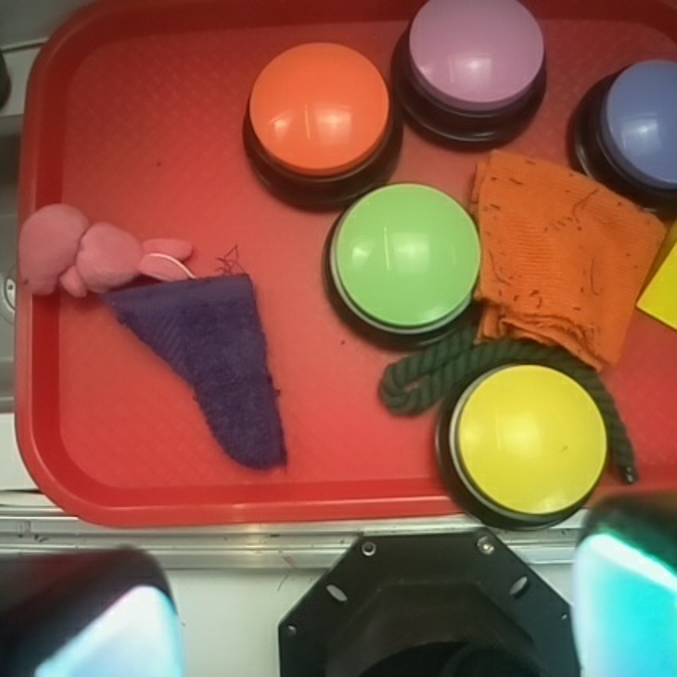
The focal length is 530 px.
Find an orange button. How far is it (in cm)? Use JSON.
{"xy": [320, 108], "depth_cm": 26.2}
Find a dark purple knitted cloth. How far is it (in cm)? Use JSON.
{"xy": [212, 360], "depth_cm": 27.7}
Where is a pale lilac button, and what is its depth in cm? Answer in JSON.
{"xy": [476, 53], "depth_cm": 26.9}
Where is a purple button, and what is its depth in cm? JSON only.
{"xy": [668, 127], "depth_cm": 27.7}
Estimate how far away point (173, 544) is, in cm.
28.4
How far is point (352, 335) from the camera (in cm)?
29.2
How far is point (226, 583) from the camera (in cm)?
28.6
